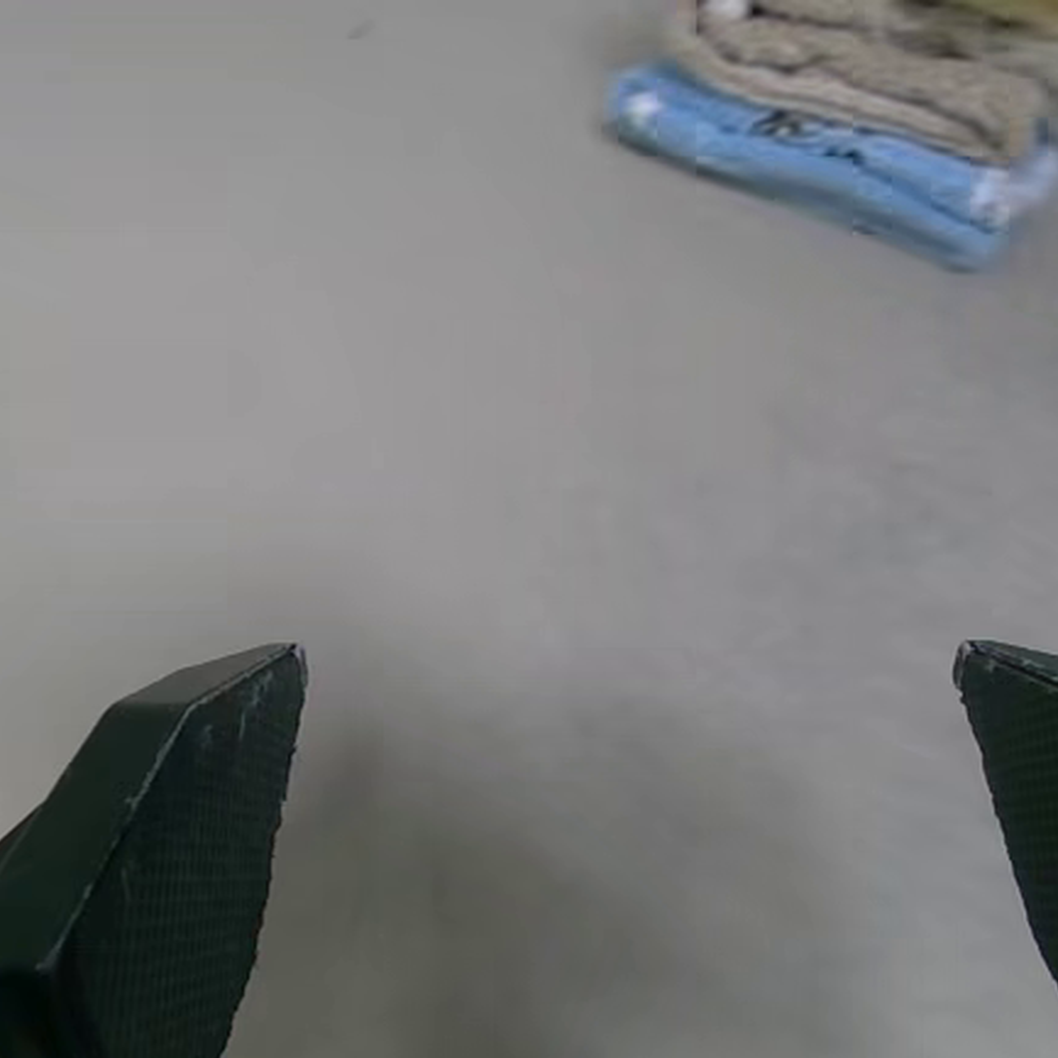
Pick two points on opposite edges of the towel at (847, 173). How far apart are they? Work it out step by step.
Physical span ≈ 15.9 cm
Endpoints: (611, 124), (1025, 210)
Apparent span = √((1025 − 611)² + (210 − 124)²) = 423 px
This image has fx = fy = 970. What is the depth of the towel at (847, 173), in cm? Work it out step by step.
Distance from the camera = focal length × physical span ÷ apparent span = 970 × 15.9 ÷ 423 = 36.5 cm
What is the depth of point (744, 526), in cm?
22.5
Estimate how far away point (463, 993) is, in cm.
13.8
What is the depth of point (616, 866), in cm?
15.8
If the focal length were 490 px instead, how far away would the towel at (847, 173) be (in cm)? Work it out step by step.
Distance from the camera = focal length × physical span ÷ apparent span = 490 × 15.9 ÷ 423 = 18.4 cm
